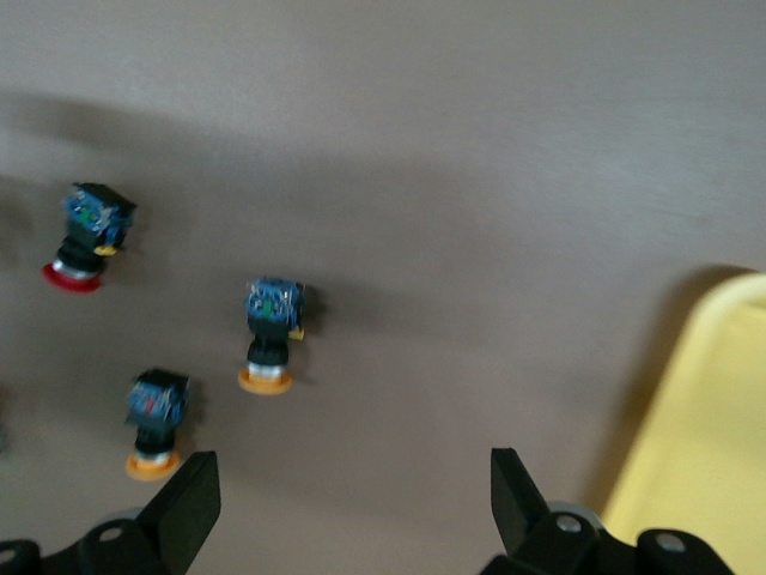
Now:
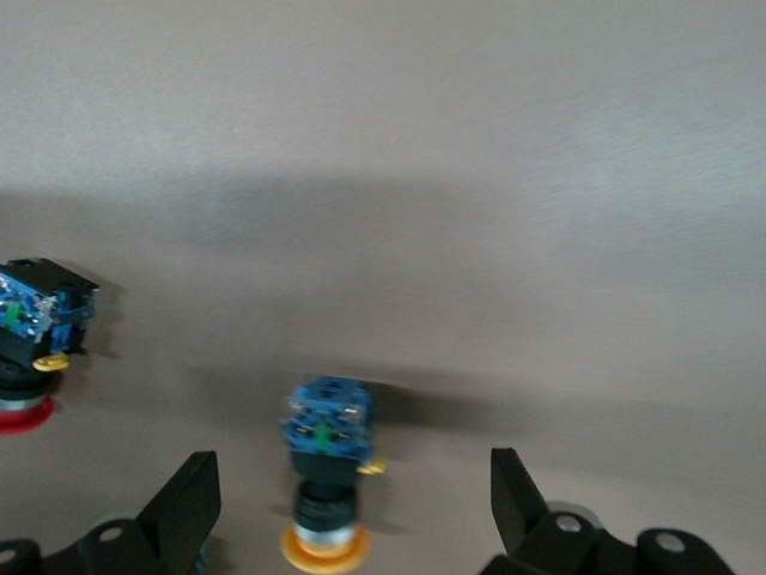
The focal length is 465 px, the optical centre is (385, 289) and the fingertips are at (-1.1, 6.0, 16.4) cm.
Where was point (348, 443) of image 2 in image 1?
[282, 315]
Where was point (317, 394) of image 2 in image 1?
[268, 283]
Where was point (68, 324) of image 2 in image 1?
[117, 227]
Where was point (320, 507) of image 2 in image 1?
[263, 351]
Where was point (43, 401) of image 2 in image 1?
[95, 277]
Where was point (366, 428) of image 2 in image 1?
[295, 308]
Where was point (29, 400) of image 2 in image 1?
[88, 272]
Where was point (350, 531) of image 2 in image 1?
[279, 370]
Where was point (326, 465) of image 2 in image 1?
[268, 327]
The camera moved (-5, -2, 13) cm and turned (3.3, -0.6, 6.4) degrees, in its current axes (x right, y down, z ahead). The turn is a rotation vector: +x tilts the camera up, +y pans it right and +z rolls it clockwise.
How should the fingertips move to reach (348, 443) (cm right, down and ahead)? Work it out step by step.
Match in image 1: (282, 315)
Lens distortion: small
Corrected for the turn = (282, 315) rotated by (-3.3, 0.6, -6.4) degrees = (292, 353)
Disparity in y = 353 - 443 = -90 px
Pixels from centre = 353 - 289 = 64 px
Depth = (focal length * move down - pixels from centre * move ahead) / disparity = (465 * (-2) - 64 * 13) / (-90) = (-930 - 832) / (-90) = -1762 / (-90) = 19.6 cm
Right of the camera = (x - centre x) * depth / focal length = (348 - 385) * 19.6 / 465 = -1.6 cm
Down from the camera = (y - centre y) * depth / focal length = (443 - 289) * 19.6 / 465 = 6.5 cm
Offset = (right, down, depth) - fingertips = (-1.6, 6.5, 19.6) - (-1.1, 6.0, 16.4) = (-0.5, 0.5, 3.2) cm
Between the fingers? no
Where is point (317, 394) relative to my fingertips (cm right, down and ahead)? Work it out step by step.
Match in image 1: (268, 283)
Lens distortion: small
Corrected for the turn = (268, 283) rotated by (-3.3, 0.6, -6.4) degrees = (275, 323)
Disparity in y = 323 - 394 = -71 px
Pixels from centre = 323 - 289 = 34 px
Depth = (focal length * move down - pixels from centre * move ahead) / disparity = (465 * (-2) - 34 * 13) / (-71) = (-930 - 442) / (-71) = -1372 / (-71) = 19.3 cm
Right of the camera = (x - centre x) * depth / focal length = (317 - 385) * 19.3 / 465 = -2.8 cm
Down from the camera = (y - centre y) * depth / focal length = (394 - 289) * 19.3 / 465 = 4.4 cm
Offset = (right, down, depth) - fingertips = (-2.8, 4.4, 19.3) - (-1.1, 6.0, 16.4) = (-1.7, -1.6, 2.9) cm
Between the fingers? no
